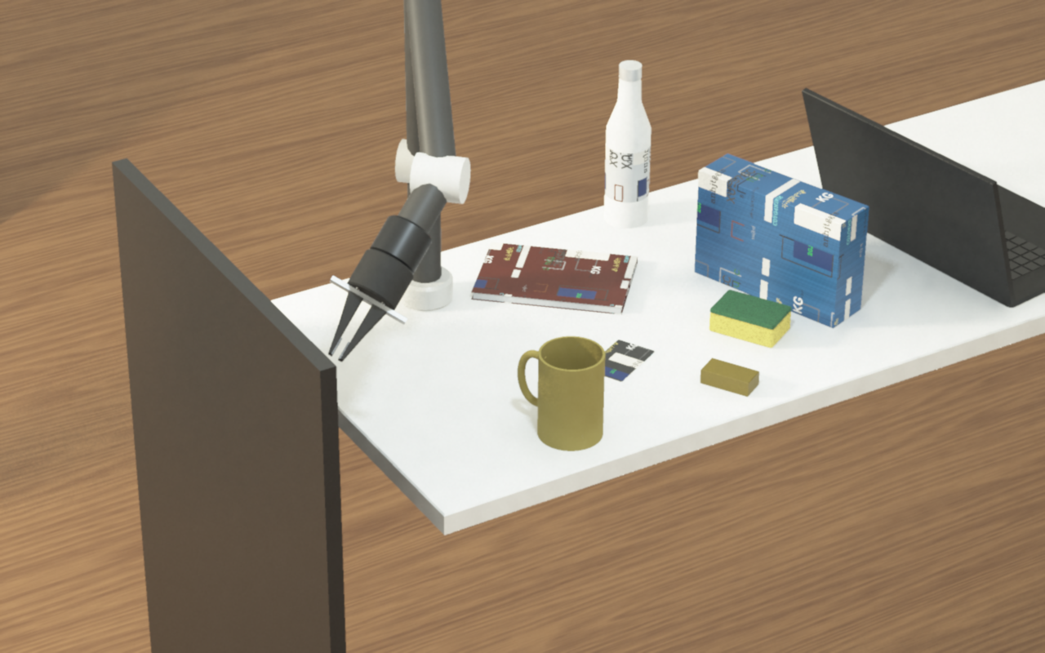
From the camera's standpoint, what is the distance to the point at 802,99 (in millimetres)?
5492

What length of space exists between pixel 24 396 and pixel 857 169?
159.1 centimetres

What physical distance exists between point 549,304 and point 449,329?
5.50 inches

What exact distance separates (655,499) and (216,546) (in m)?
1.081

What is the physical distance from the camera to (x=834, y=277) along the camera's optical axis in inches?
136.14

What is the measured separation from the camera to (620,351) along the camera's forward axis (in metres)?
3.444

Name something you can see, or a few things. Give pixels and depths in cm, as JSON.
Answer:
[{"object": "book", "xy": [555, 277], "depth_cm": 357.9}, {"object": "sponge", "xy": [749, 318], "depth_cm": 345.0}]

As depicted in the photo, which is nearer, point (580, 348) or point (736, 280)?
point (580, 348)

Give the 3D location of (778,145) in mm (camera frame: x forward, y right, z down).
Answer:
(5318, 498, -352)

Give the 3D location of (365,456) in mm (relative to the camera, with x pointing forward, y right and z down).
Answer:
(4383, -252, 209)

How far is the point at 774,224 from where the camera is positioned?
3489 mm

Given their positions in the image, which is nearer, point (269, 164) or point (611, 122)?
point (611, 122)

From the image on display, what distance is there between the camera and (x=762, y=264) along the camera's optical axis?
11.585ft

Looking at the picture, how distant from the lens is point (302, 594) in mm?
3158

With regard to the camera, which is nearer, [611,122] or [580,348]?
[580,348]

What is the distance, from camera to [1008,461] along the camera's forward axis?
4.383m

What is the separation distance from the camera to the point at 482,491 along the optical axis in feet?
10.426

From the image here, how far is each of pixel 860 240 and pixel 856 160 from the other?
0.600ft
